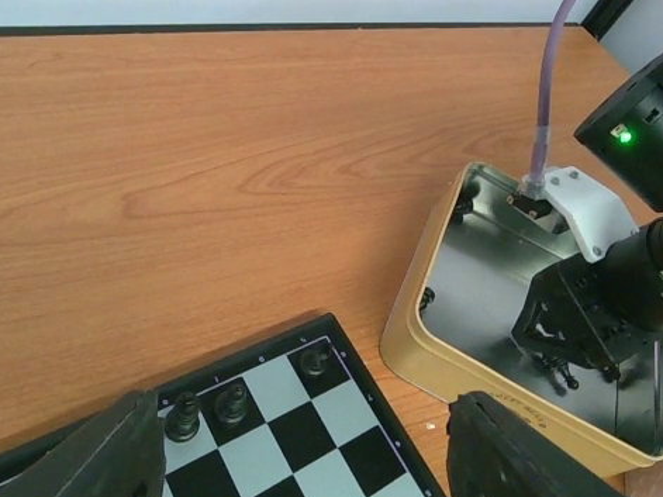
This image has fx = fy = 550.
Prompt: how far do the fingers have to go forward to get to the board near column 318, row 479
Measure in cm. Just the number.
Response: 14.9

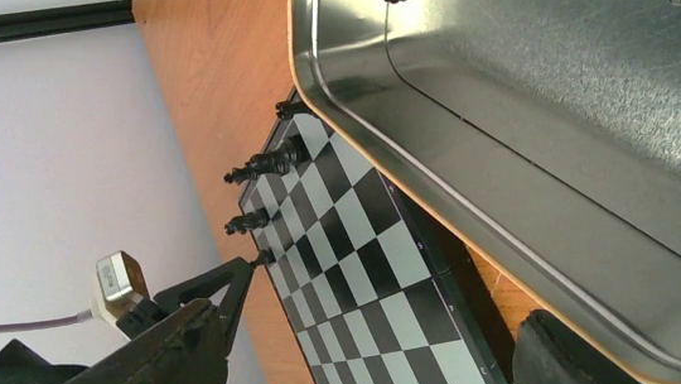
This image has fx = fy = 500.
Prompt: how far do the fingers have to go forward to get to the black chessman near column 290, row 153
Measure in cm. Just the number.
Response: 22.1

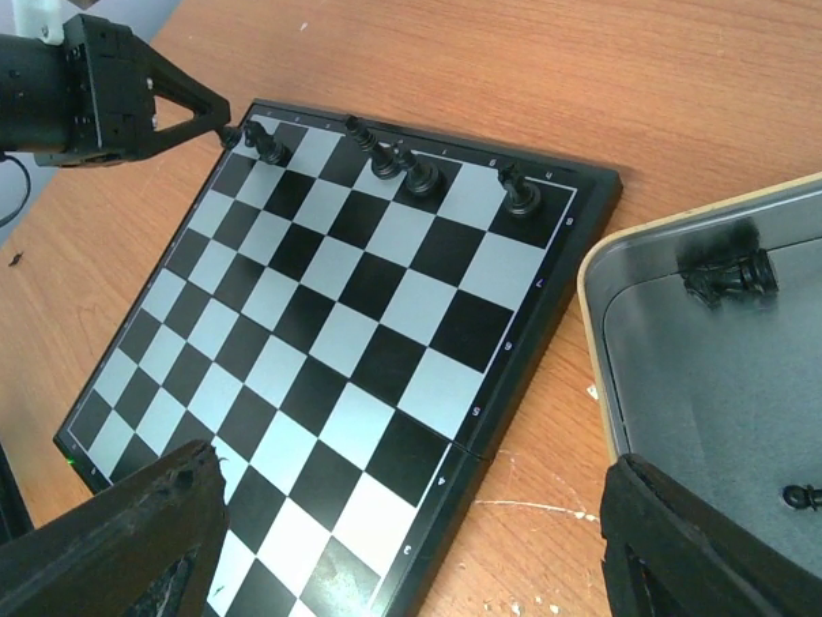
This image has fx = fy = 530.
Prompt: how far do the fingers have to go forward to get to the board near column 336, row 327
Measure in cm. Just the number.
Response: 17.0

